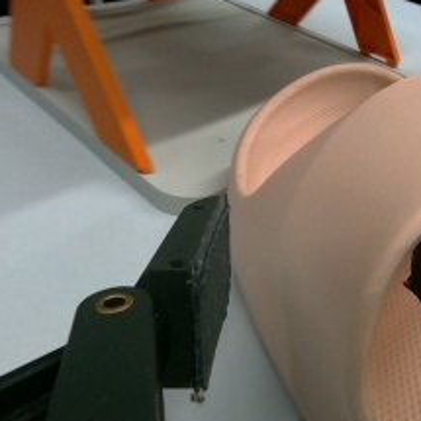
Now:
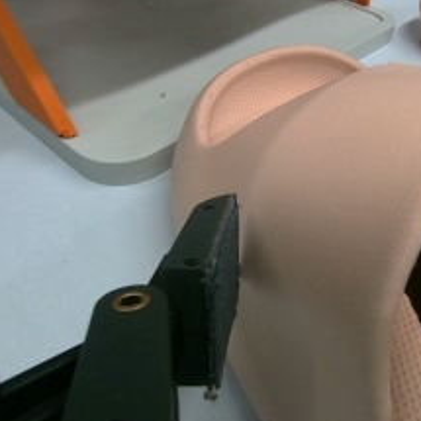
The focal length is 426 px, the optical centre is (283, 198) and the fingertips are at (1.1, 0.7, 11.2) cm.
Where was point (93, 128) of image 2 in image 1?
[164, 166]
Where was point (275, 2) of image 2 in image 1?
[313, 61]
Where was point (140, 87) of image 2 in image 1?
[201, 131]
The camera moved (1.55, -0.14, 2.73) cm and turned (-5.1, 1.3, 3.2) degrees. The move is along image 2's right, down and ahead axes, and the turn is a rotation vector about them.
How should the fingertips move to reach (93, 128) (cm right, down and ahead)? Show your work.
In image 1: (164, 166)
Lens distortion: small
With the camera's turn undone = (164, 166) rotated by (5.1, -1.3, -3.2) degrees = (150, 134)
Parallax in x = 150 - 93 = 57 px
Pixels from centre = 150 - 283 = -133 px
Depth = (focal length * move right - pixels from centre * move ahead) / parallax = (426 * 1.55 - (-133) * 2.73) / 57 = (660.3 - (-363.09)) / 57 = 1023.39 / 57 = 18.0 cm
Right of the camera = (x - centre x) * depth / focal length = (93 - 283) * 18.0 / 426 = -8.0 cm
Down from the camera = (y - centre y) * depth / focal length = (128 - 198) * 18.0 / 426 = -3.0 cm
From the fingertips = (right, down, depth) - fingertips = (-8.0, -3.0, 18.0) - (1.1, 0.7, 11.2) = (-9.1, -3.7, 6.8) cm
Would closing now pinch that exact spot? no
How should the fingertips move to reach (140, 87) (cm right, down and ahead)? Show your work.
In image 1: (201, 131)
Lens distortion: small
With the camera's turn undone = (201, 131) rotated by (5.1, -1.3, -3.2) degrees = (185, 96)
Parallax in x = 185 - 140 = 45 px
Pixels from centre = 185 - 283 = -98 px
Depth = (focal length * move right - pixels from centre * move ahead) / parallax = (426 * 1.55 - (-98) * 2.73) / 45 = (660.3 - (-267.54)) / 45 = 927.84 / 45 = 20.6 cm
Right of the camera = (x - centre x) * depth / focal length = (140 - 283) * 20.6 / 426 = -6.9 cm
Down from the camera = (y - centre y) * depth / focal length = (87 - 198) * 20.6 / 426 = -5.4 cm
From the fingertips = (right, down, depth) - fingertips = (-6.9, -5.4, 20.6) - (1.1, 0.7, 11.2) = (-8.0, -6.1, 9.4) cm
Would closing now pinch that exact spot? no
